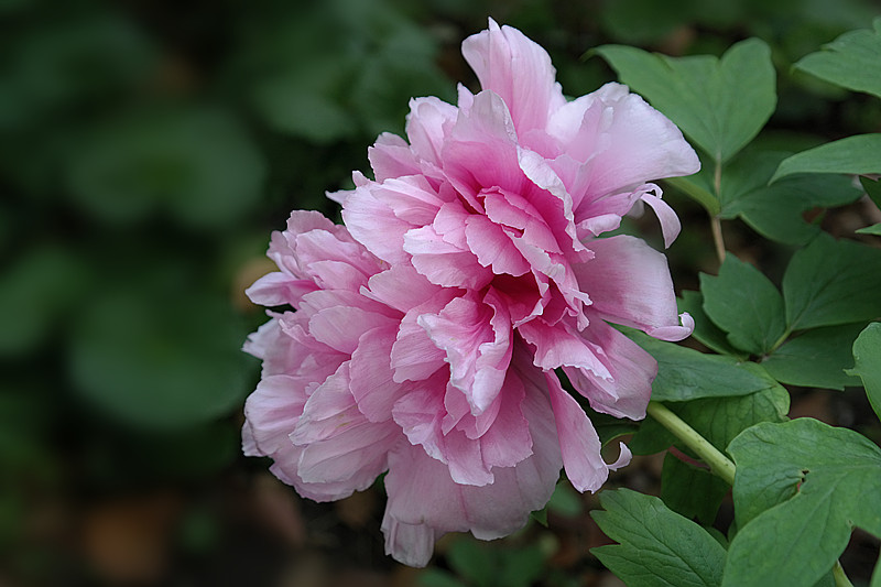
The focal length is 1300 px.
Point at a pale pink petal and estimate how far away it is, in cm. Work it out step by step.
Position in the image: (468, 504)
Edge pixels: (382, 529), (558, 452)
Size in the image = √((558 − 382)² + (529 − 452)²) = 192 px
True size ≈ 6.5 cm
Distance from the camera = focal length × true size / size in the image = 1300 × 6.5 / 192 = 44.0 cm
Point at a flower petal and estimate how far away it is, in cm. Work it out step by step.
Position in the image: (632, 286)
Edge pixels: (589, 243), (684, 337)
Size in the image = √((684 − 589)² + (337 − 243)²) = 134 px
True size ≈ 4.3 cm
Distance from the camera = focal length × true size / size in the image = 1300 × 4.3 / 134 = 41.7 cm
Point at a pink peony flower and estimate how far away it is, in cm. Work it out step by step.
Position in the image: (472, 303)
Edge pixels: (340, 497), (609, 87)
Size in the image = √((609 − 340)² + (497 − 87)²) = 490 px
True size ≈ 16.1 cm
Distance from the camera = focal length × true size / size in the image = 1300 × 16.1 / 490 = 42.7 cm
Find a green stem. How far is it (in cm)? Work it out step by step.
Position in the image: (713, 459)
Edge pixels: (649, 402), (851, 585)
Size in the image = √((851 − 649)² + (585 − 402)²) = 273 px
True size ≈ 9.5 cm
Distance from the camera = focal length × true size / size in the image = 1300 × 9.5 / 273 = 45.2 cm
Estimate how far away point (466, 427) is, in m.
0.422
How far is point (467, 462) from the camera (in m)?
0.419
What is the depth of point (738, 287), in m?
0.516
